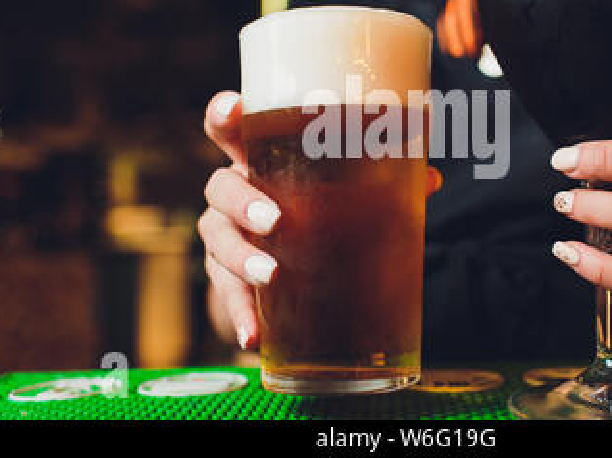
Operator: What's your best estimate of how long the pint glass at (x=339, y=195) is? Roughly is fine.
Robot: Estimated 142 mm.
